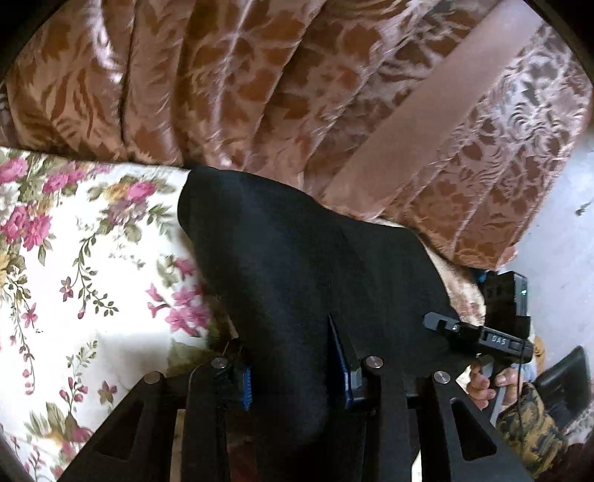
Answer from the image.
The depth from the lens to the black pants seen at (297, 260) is 13.0 cm.
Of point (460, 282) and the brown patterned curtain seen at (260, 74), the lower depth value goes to the brown patterned curtain seen at (260, 74).
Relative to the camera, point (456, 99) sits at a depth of 20.4 cm.
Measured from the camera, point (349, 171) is 34.5 cm away.
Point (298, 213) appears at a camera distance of 15.2 cm.
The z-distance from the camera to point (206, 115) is 21.5 cm.
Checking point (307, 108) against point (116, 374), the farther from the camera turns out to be point (307, 108).
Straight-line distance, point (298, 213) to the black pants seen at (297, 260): 3.8 cm.
